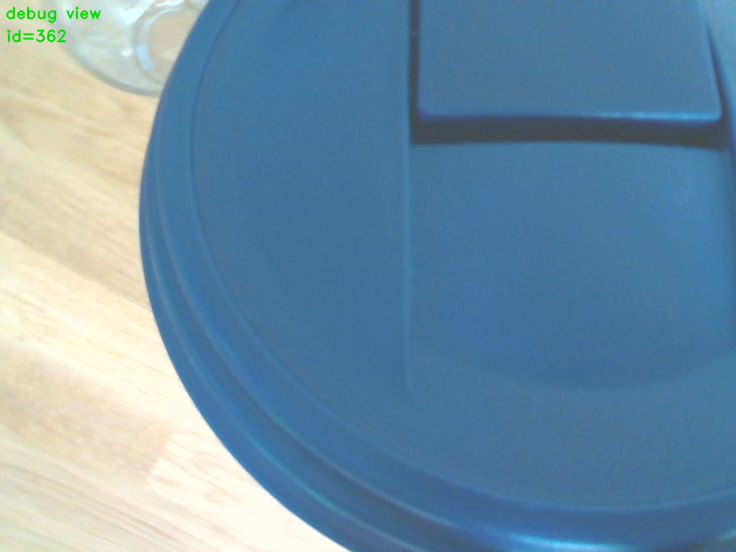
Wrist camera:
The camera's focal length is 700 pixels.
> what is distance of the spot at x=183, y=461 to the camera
Roughly 17.7 in
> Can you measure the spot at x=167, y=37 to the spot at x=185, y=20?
Roughly 0.6 in
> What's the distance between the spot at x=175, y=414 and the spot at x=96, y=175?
Roughly 6.1 in
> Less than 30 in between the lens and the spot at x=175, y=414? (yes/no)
Yes
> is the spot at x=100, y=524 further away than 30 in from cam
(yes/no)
No
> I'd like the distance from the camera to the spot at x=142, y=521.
Roughly 17.5 in
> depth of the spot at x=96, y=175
Roughly 16.5 in
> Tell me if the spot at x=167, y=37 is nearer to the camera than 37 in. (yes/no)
Yes
